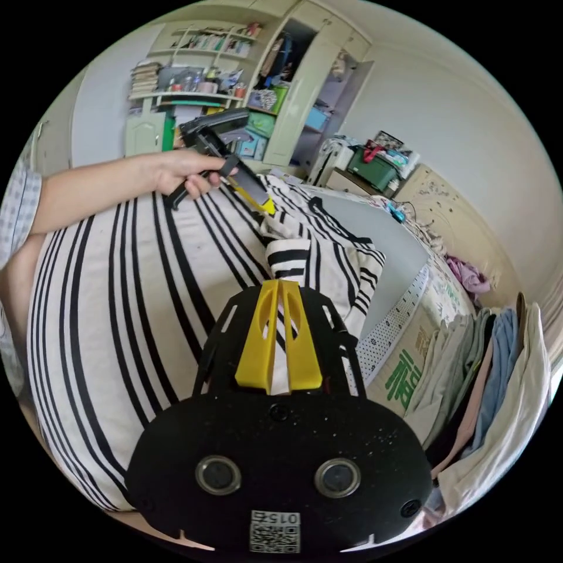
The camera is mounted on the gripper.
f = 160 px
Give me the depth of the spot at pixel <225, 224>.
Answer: 11.0 inches.
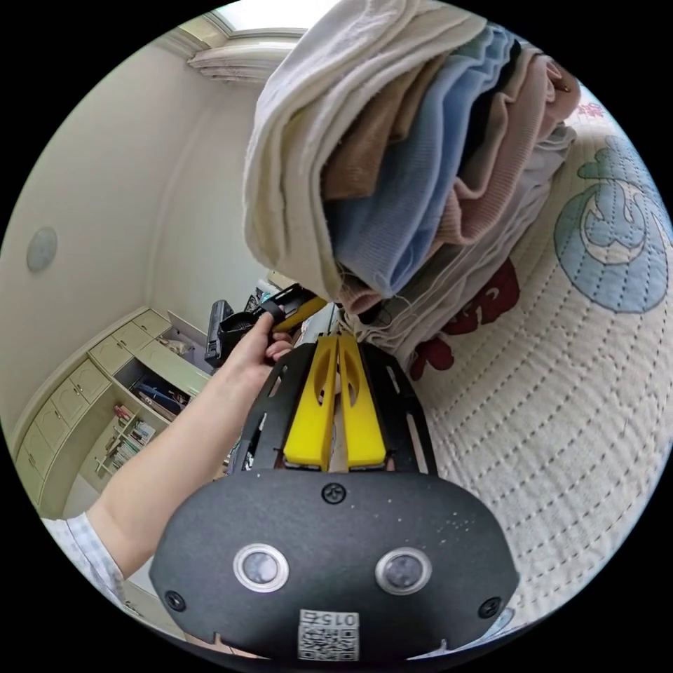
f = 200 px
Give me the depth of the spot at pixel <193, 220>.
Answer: 77.6 inches.
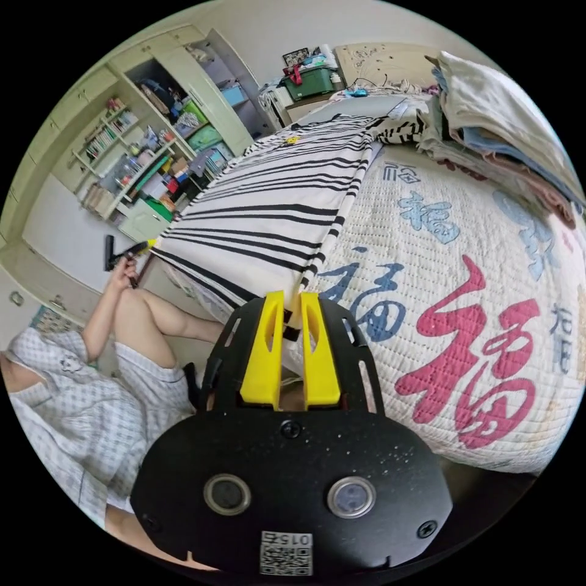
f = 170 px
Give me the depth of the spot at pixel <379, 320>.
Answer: 7.1 inches.
